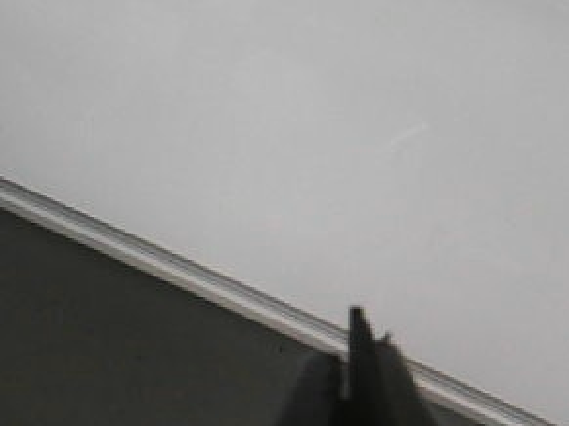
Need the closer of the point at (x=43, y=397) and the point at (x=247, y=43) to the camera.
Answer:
That's the point at (x=247, y=43).
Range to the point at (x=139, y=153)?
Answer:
0.457 meters.
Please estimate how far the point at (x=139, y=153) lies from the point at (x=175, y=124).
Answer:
I'd say 0.027 meters.
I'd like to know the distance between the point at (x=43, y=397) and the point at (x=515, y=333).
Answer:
Approximately 0.855 meters.
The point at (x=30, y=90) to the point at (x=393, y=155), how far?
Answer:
Estimated: 0.177 meters.
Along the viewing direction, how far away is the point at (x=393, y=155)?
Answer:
The depth is 0.409 meters.
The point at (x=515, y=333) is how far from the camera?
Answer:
0.437 meters or so.
